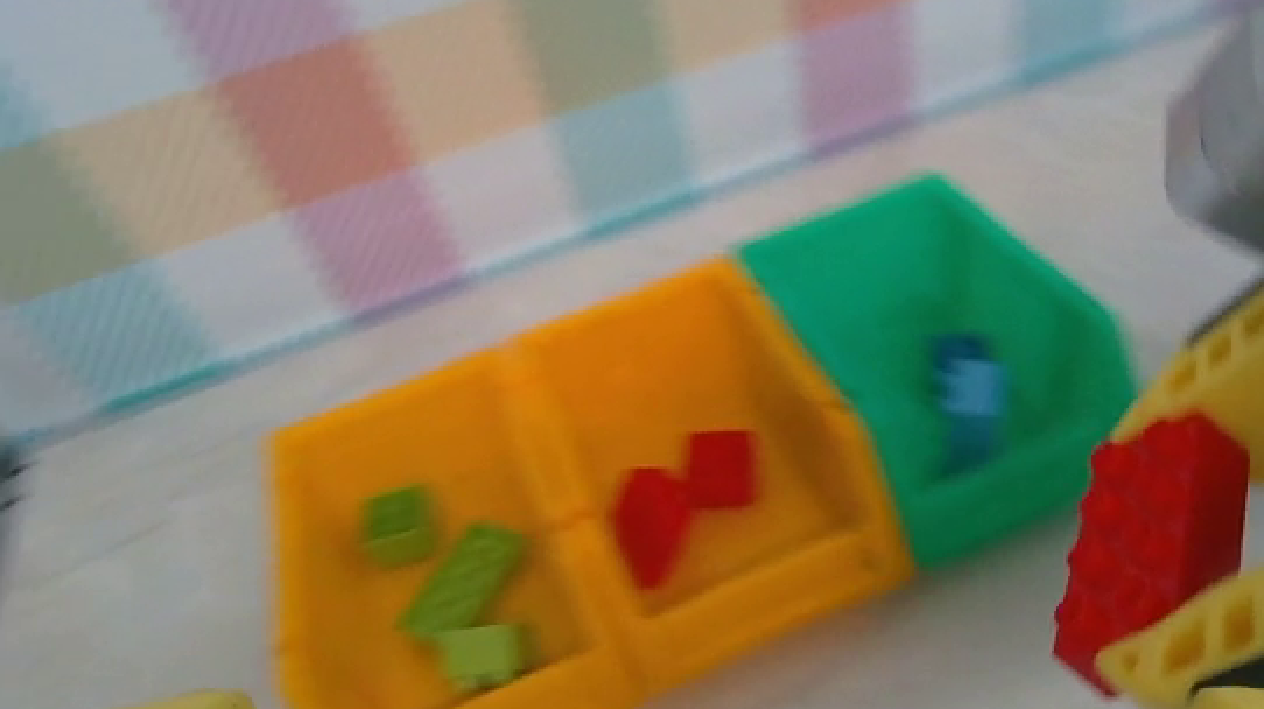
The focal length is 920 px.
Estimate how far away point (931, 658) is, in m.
0.380
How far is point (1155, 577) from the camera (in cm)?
19.5
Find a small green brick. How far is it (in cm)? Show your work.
Location: (481, 563)
Edges: (422, 637), (507, 529)
Apparent size = √((507 - 422)² + (637 - 529)²) = 137 px
Real size ≈ 6.3 cm
Distance = focal length × real size / apparent size = 920 × 6.3 / 137 = 42.3 cm
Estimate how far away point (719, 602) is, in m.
0.363
